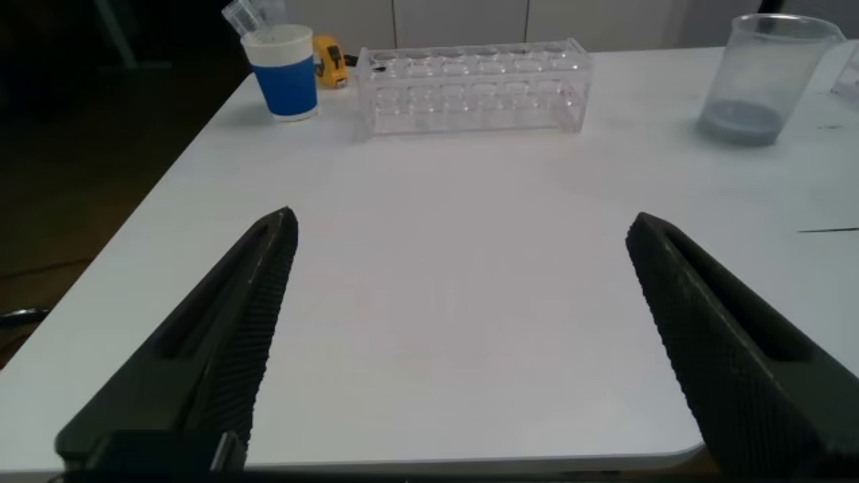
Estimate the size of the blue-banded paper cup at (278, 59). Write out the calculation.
Actual span: about 10.6 cm
Edge pixels: (276, 26), (282, 120)
Apparent span = sqrt((282 - 276)^2 + (120 - 26)^2) = 94 px
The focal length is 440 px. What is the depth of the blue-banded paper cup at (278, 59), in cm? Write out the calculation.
Distance from the camera = focal length * actual span / apparent span = 440 * 10.6 / 94 = 49.6 cm
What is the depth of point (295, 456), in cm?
21.6
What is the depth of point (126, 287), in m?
0.315
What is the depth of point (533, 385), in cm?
24.0
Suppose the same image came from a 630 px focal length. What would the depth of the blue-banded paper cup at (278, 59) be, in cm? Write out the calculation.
Distance from the camera = focal length * actual span / apparent span = 630 * 10.6 / 94 = 71.0 cm
